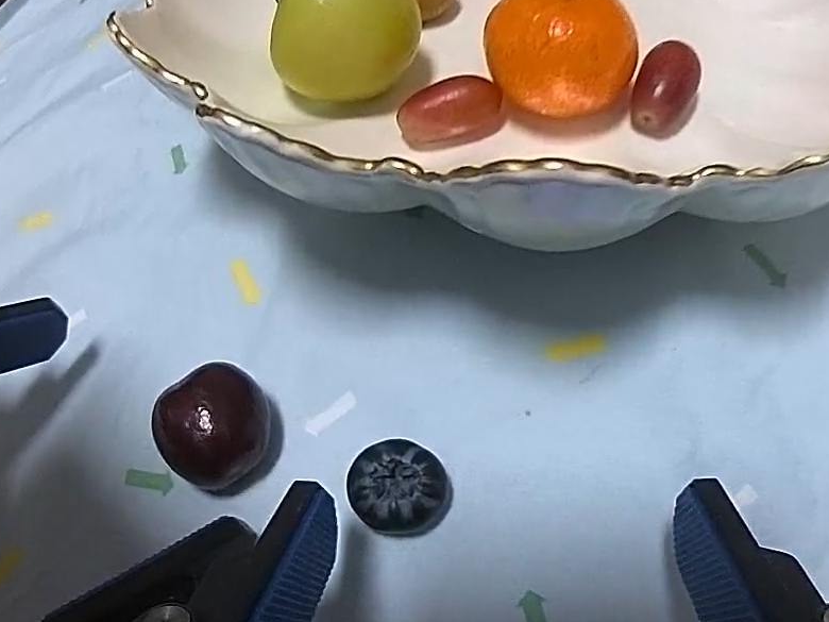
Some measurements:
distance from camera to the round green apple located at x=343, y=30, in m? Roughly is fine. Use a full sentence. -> The round green apple located at x=343, y=30 appears at a camera distance of 0.17 m.
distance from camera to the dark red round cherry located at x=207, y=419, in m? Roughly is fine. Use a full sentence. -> The dark red round cherry located at x=207, y=419 appears at a camera distance of 0.13 m.
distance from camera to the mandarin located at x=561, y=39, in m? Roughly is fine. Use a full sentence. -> The mandarin located at x=561, y=39 appears at a camera distance of 0.17 m.
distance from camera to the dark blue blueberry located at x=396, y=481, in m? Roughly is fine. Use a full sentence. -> The dark blue blueberry located at x=396, y=481 appears at a camera distance of 0.13 m.
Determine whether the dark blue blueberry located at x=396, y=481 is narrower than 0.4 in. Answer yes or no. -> no
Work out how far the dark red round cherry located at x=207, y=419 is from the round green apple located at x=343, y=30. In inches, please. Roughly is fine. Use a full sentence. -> The real-world distance between the dark red round cherry located at x=207, y=419 and the round green apple located at x=343, y=30 is approximately 4 in.
